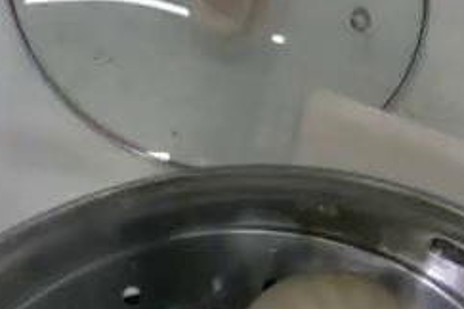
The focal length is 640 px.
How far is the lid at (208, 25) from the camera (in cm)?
43.0
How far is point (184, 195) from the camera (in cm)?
23.3
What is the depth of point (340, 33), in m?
0.44
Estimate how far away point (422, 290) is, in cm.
25.0
